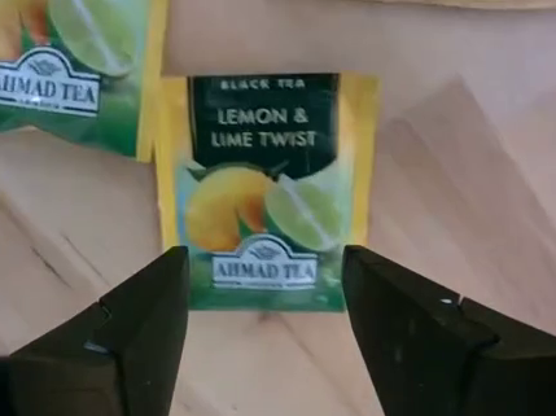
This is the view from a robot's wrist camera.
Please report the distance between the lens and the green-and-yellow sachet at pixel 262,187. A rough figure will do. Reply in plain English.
Somewhere near 13 cm.
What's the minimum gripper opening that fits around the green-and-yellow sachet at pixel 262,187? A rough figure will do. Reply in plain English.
Around 6 cm across.
